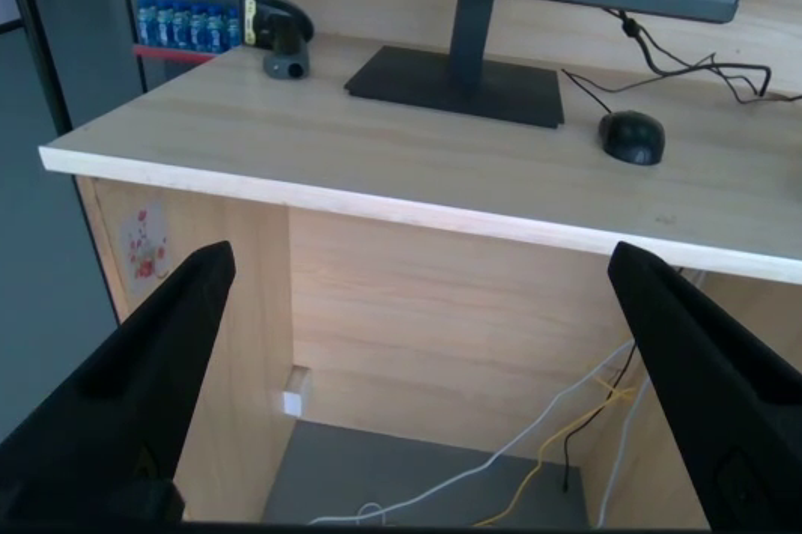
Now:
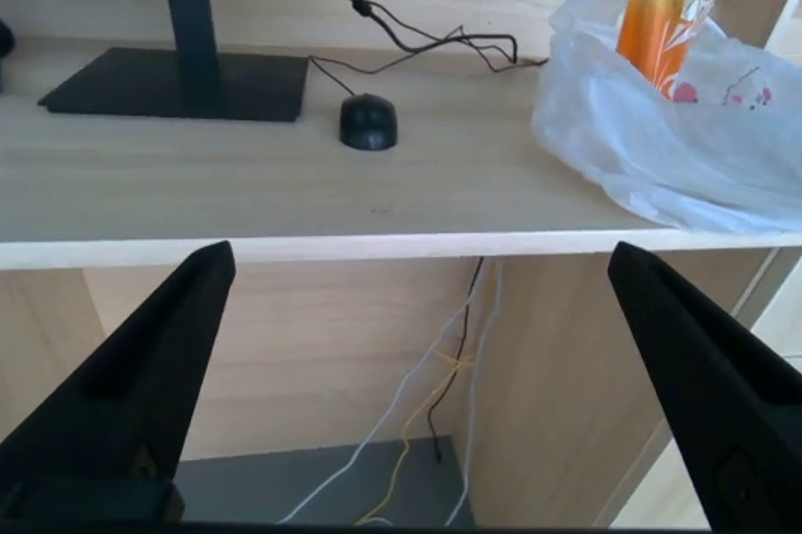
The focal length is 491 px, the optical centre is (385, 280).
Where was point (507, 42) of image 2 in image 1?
[759, 74]
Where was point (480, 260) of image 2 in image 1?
hidden
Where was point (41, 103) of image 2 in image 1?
[345, 87]
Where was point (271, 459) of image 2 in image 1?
[400, 444]
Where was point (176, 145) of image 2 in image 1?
[464, 136]
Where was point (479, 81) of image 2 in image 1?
[726, 111]
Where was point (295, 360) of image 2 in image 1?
[448, 355]
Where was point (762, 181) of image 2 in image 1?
out of view
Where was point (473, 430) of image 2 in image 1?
[612, 467]
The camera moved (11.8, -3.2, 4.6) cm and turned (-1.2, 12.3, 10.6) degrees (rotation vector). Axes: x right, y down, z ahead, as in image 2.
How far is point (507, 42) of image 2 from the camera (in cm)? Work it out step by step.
Match in image 1: (759, 74)
Lens distortion: small
With the camera's turn undone = (759, 74) rotated by (1.2, -12.3, -10.6) degrees = (579, 37)
Shift in x = 579 - 507 = 72 px
Pixels from centre = 579 - 385 = 194 px
Depth = (focal length * move right - pixels from centre * move ahead) / shift = (491 * 11.8 - 194 * 4.6) / 72 = (5793.8 - 892.4) / 72 = 4901.4 / 72 = 68.1 cm
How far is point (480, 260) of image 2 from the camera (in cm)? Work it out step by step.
Match in image 1: hidden, so can't triangulate
Depth by eye: about 90.2 cm
